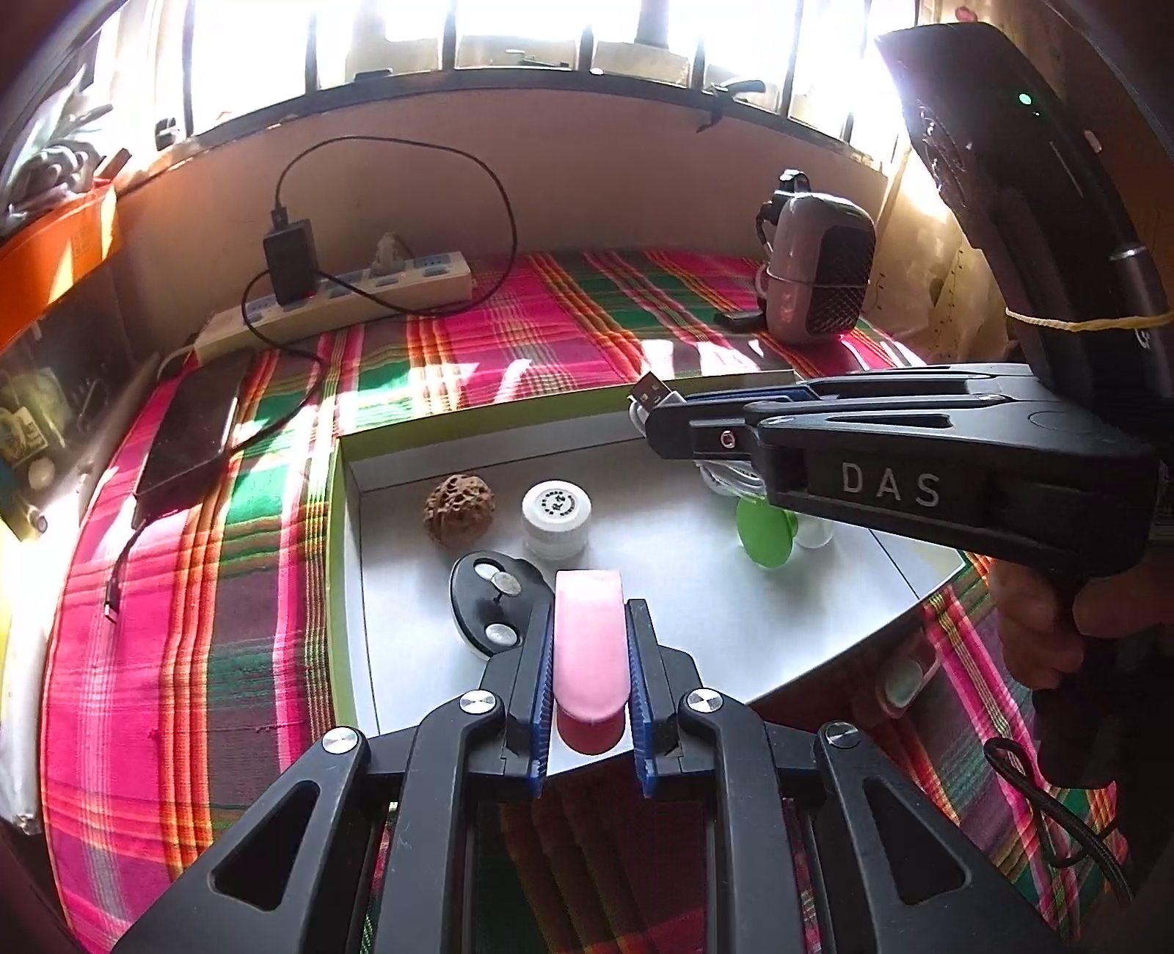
Judging by true size rather than image size, which is smaller: the walnut or the small heater? -> The walnut
which direction does the small heater need to be dragged to reach the walnut, right or left? -> Left
Taking the small heater as the reference, is the walnut farther or closer from the camera's point of view? -> Closer
The walnut won't move. To reach it, does the small heater go up or down in the image? -> Down
